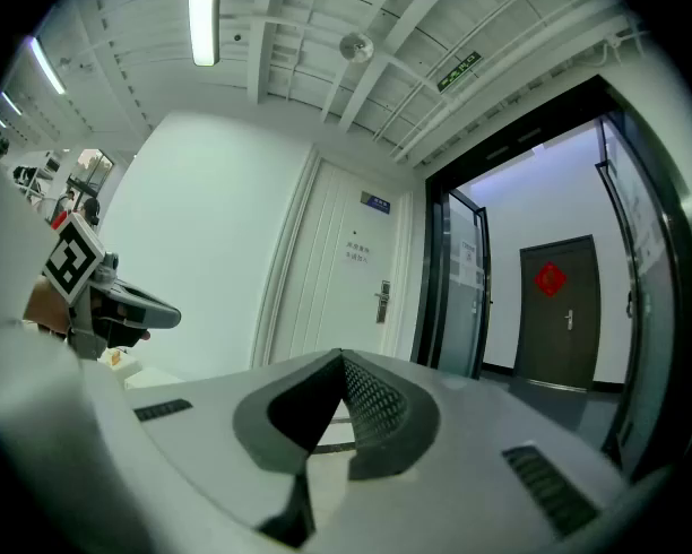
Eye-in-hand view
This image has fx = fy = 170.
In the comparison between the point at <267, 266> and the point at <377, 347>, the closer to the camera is the point at <267, 266>.
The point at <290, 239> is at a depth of 1.1 metres.
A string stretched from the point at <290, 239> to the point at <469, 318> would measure 1.7 metres.
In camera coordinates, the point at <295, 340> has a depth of 1.0 metres.
